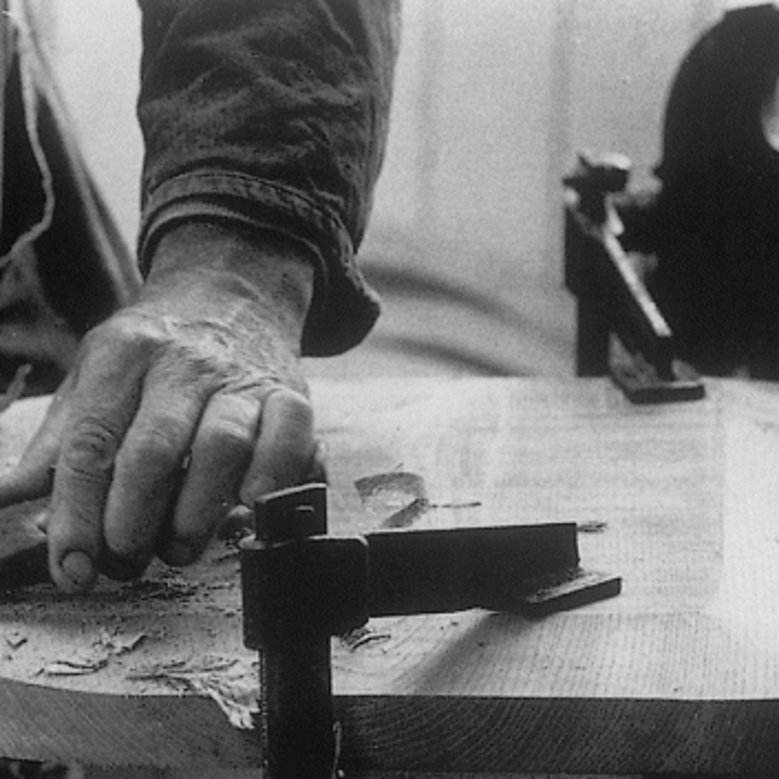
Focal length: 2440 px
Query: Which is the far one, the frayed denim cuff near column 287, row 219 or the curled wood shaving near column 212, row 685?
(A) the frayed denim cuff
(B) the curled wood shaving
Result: (A)
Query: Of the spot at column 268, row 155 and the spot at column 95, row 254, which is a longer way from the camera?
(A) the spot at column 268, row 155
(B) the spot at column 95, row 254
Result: (B)
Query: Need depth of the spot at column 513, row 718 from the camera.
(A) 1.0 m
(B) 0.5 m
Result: (A)
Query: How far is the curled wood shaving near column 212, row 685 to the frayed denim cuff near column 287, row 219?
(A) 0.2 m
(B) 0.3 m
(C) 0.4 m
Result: (C)
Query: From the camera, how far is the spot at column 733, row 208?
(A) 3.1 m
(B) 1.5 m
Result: (B)
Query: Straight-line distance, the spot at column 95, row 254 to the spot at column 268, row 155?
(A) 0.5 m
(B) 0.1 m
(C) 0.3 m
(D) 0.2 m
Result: (C)
